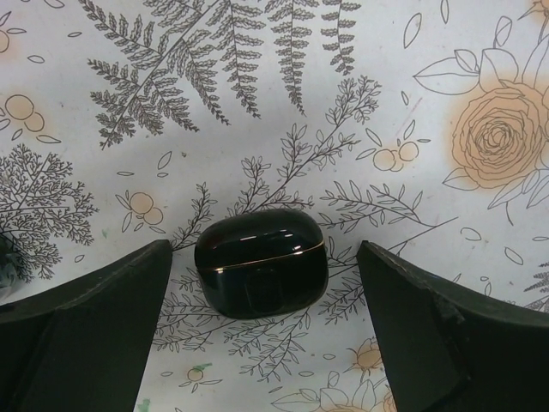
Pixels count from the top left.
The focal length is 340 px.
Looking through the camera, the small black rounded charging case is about 0.129 m away.
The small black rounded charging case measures 0.051 m across.
